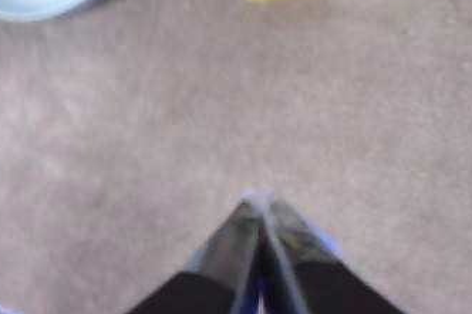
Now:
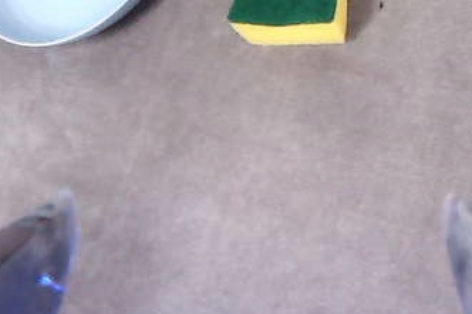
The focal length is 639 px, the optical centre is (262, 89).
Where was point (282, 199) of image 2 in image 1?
[287, 154]
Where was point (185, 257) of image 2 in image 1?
[190, 221]
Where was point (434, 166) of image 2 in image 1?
[443, 107]
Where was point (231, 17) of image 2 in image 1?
out of view
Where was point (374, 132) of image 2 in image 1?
[379, 78]
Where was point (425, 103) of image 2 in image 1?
[431, 43]
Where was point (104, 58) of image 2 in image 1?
[100, 28]
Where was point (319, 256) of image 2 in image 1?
[327, 209]
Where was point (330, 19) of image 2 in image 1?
out of view
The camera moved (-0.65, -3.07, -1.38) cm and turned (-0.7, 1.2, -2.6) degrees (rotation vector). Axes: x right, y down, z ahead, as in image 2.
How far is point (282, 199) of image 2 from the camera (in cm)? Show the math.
Same point in image 1: (287, 154)
Lens distortion: small
With the camera's turn undone = (287, 154) rotated by (0.7, -1.2, 2.6) degrees = (271, 147)
Parallax in y = 147 - 199 = -52 px
Pixels from centre = 147 - 89 = 58 px
Depth = (focal length · move down - pixels from centre · move ahead) / parallax = (639 · (-3.07) - 58 · (-1.38)) / (-52) = (-1961.73 - (-80.04)) / (-52) = -1881.69 / (-52) = 36.2 cm
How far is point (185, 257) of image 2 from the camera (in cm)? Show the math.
Same point in image 1: (190, 221)
Lens distortion: small
With the camera's turn undone = (190, 221) rotated by (0.7, -1.2, 2.6) degrees = (171, 210)
Parallax in y = 210 - 257 = -47 px
Pixels from centre = 210 - 89 = 121 px
Depth = (focal length · move down - pixels from centre · move ahead) / parallax = (639 · (-3.07) - 121 · (-1.38)) / (-47) = (-1961.73 - (-166.98)) / (-47) = -1794.75 / (-47) = 38.2 cm
